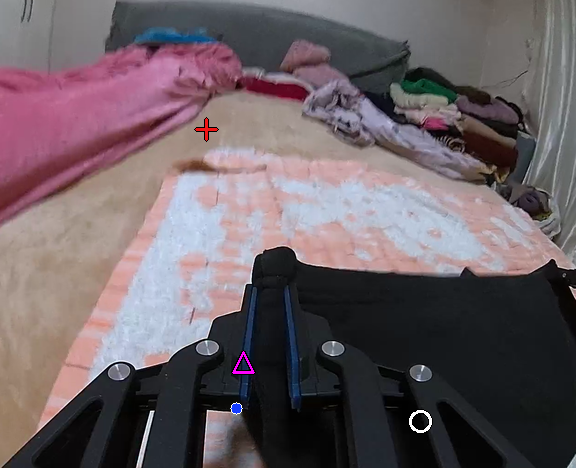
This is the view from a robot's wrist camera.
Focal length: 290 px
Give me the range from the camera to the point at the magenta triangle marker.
3 in
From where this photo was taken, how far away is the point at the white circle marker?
2 in
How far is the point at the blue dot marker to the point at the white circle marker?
2 in
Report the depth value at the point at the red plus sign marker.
26 in
